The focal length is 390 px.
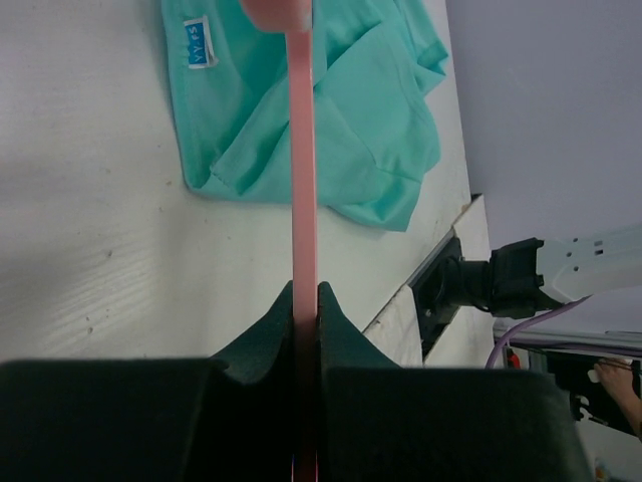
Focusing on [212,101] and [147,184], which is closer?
[147,184]

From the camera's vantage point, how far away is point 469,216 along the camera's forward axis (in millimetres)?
699

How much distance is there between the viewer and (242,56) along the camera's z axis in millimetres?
248

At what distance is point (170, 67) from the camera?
0.218 m

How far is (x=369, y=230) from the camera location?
40.7 centimetres

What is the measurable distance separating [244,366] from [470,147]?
2.545ft

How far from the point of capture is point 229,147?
241mm

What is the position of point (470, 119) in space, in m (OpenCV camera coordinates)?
(0.273, -0.236, 0.740)

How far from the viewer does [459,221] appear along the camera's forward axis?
0.656 meters

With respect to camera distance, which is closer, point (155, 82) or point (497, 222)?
point (155, 82)

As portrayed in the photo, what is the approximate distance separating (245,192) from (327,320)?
164 mm

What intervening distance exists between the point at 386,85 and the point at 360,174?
96 mm

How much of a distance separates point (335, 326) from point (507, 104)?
73.7cm

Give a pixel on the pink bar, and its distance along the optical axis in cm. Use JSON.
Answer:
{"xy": [303, 151], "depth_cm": 11.0}

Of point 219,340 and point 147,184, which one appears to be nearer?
point 147,184

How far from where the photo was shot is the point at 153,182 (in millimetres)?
210

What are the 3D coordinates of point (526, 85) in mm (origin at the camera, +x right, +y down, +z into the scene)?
(348, -276, 677)

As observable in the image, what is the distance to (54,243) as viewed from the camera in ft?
0.557
